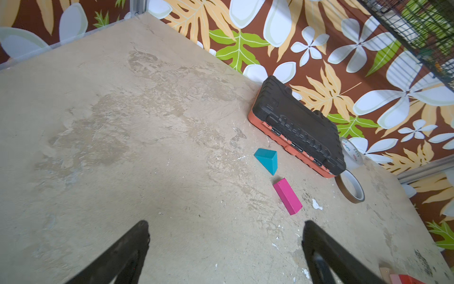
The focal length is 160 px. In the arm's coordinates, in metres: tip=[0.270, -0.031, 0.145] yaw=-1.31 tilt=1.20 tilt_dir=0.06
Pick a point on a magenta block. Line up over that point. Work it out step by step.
Magenta block: at (287, 195)
Going straight down, the gripper lands at: (170, 257)
Offset right in the picture ≈ 0.198 m
Offset up in the picture ≈ 0.096 m
Picture right, in the arm's axes = (cos(yaw), sin(yaw)) = (cos(-1.31), sin(-1.31)) = (0.258, -0.966)
Picture up, in the arm's axes = (-sin(yaw), cos(yaw)) = (0.966, 0.258)
Move = offset right × picture right + offset up × picture up = 0.198 × (0.258, -0.966) + 0.096 × (0.966, 0.258) = (0.144, -0.166) m
Target = tip + move = (0.270, -0.031) + (0.144, -0.166) = (0.414, -0.197) m
Length of the move = √(0.144² + (-0.166)²) = 0.220 m
Lined up before the move (within 0.02 m)? 0.220 ≥ 0.02, so no
